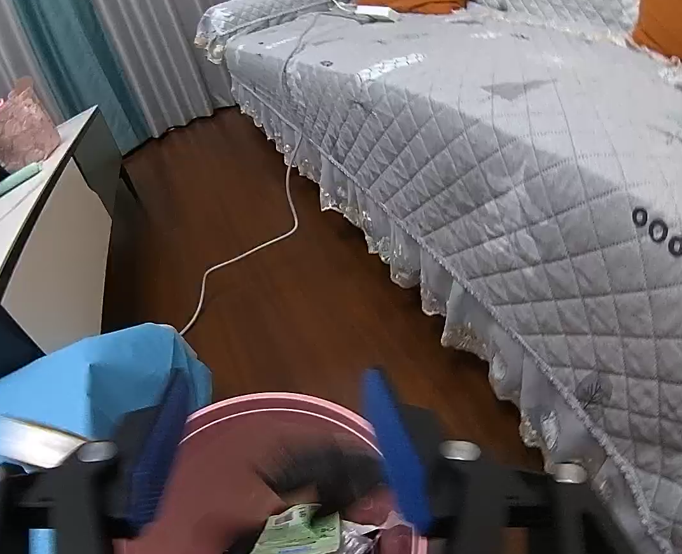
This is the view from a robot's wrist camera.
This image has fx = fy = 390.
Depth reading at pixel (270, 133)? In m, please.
1.15
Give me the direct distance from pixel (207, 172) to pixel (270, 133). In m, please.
0.37
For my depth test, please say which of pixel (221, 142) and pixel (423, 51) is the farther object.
pixel (221, 142)
